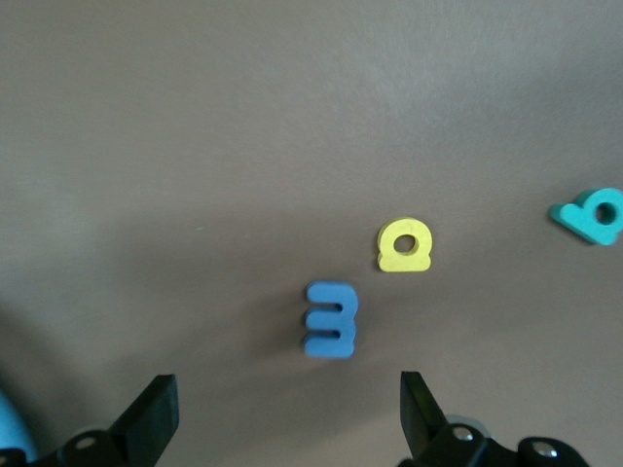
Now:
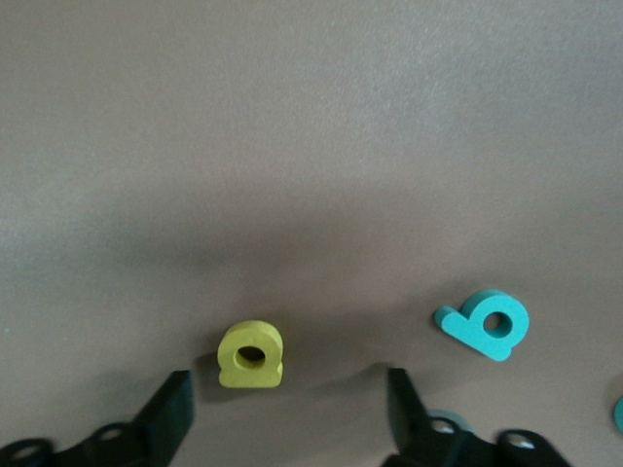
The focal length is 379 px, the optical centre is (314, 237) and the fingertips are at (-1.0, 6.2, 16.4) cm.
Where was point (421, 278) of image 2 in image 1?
[540, 178]
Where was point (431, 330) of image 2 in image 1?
[547, 223]
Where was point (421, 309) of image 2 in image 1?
[540, 205]
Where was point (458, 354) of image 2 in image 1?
[573, 241]
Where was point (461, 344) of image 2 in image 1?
[576, 231]
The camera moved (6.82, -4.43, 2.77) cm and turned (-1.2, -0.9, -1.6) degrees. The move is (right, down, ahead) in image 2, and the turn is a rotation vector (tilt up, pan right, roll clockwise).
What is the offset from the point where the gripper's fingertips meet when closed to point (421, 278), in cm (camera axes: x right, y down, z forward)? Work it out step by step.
Match in image 1: (540, 178)
Lens distortion: small
Without the rotation = (540, 178) rotated by (1.2, 0.9, 1.6) degrees = (551, 176)
Parallax in x = 551 − 421 = 130 px
Pixels from centre = 551 − 314 = 237 px
Depth = (focal length × move right − pixels from centre × move ahead) / parallax = (379 × 6.82 − 237 × 2.77) / 130 = (2584.78 − 656.49) / 130 = 1928.29 / 130 = 14.8 cm
Right of the camera = (x − centre x) × depth / focal length = (421 − 314) × 14.8 / 379 = 4.2 cm
Down from the camera = (y − centre y) × depth / focal length = (278 − 237) × 14.8 / 379 = 1.6 cm
From the fingertips = (right, down, depth) − fingertips = (4.2, 1.6, 14.8) − (-1.0, 6.2, 16.4) = (5.2, -4.6, -1.6) cm
If I closed now, would that point be between the fingertips? no
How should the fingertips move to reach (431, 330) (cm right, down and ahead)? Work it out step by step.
Match in image 1: (547, 223)
Lens distortion: small
Without the rotation = (547, 223) rotated by (1.2, 0.9, 1.6) degrees = (556, 222)
Parallax in x = 556 − 431 = 125 px
Pixels from centre = 556 − 314 = 242 px
Depth = (focal length × move right − pixels from centre × move ahead) / parallax = (379 × 6.82 − 242 × 2.77) / 125 = (2584.78 − 670.34) / 125 = 1914.44 / 125 = 15.3 cm
Right of the camera = (x − centre x) × depth / focal length = (431 − 314) × 15.3 / 379 = 4.7 cm
Down from the camera = (y − centre y) × depth / focal length = (330 − 237) × 15.3 / 379 = 3.8 cm
From the fingertips = (right, down, depth) − fingertips = (4.7, 3.8, 15.3) − (-1.0, 6.2, 16.4) = (5.7, -2.4, -1.1) cm
If I closed now, would that point be between the fingertips? no
